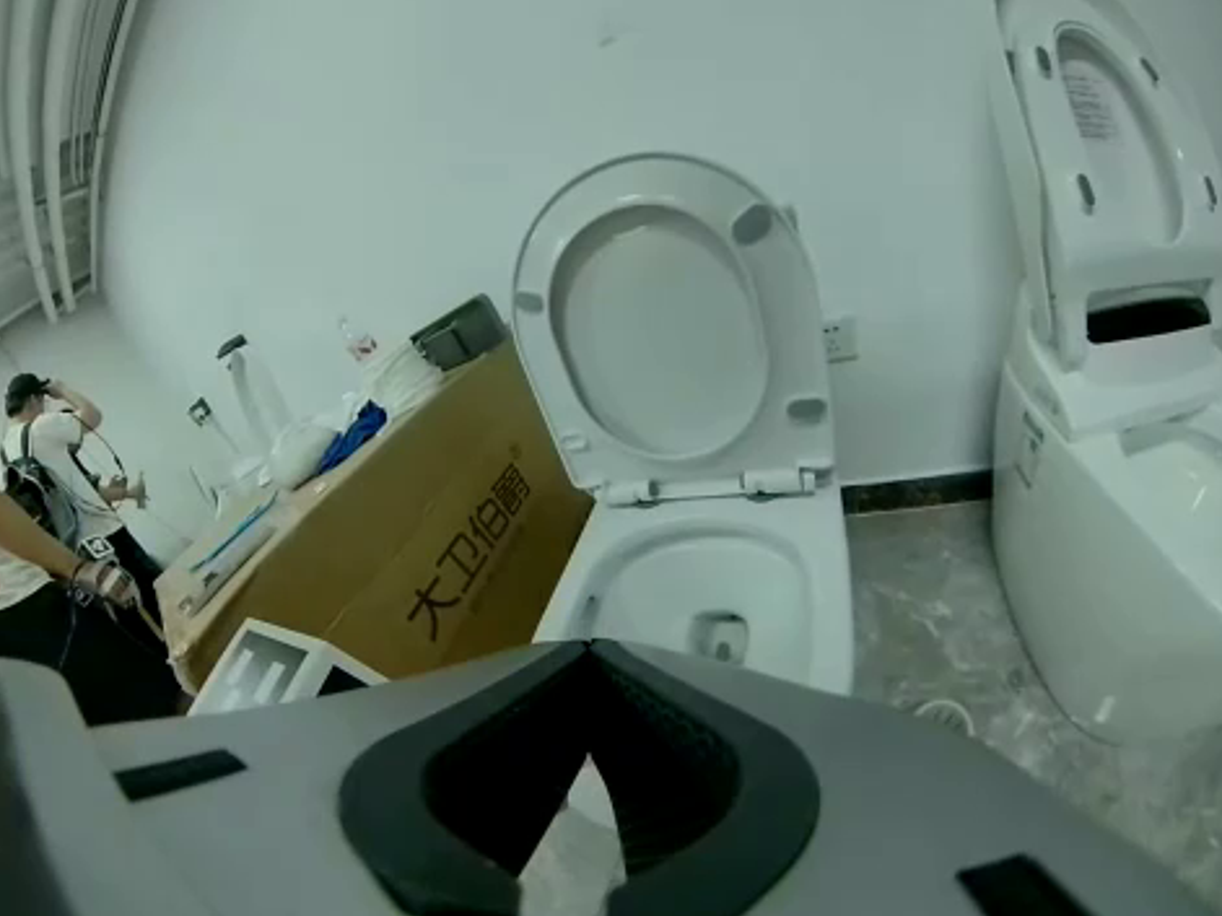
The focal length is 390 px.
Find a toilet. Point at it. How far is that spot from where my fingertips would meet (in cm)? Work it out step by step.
Where the fingertips would meet: pixel (567, 634), depth ≈ 10.7 cm
Toilet: pixel (662, 294), depth ≈ 40.9 cm
Ahead = object depth - fingertip depth = 40.9 - 10.7 = 30.2 cm
Right of the fingertips ≈ 8.5 cm
Down from the fingertips ≈ -22.6 cm
Straight-line distance = sqrt(ahead^2 + right^2 + down^2) = sqrt(30.2^2 + 8.5^2 + (-22.6)^2) = 38.7 cm
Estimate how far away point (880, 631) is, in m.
0.59
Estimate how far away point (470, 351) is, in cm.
75.2
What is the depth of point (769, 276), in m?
0.34
